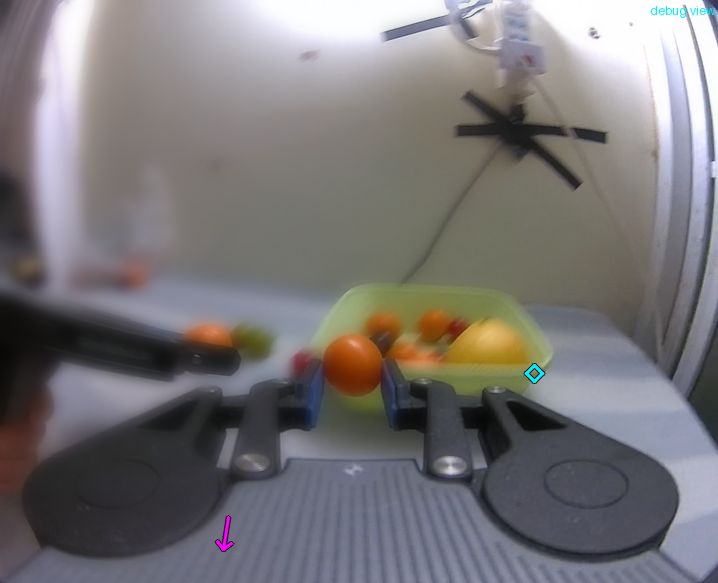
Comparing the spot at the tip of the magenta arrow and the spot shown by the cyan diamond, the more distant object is the spot shown by the cyan diamond.
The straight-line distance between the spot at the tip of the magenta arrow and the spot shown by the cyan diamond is 8.3 in.
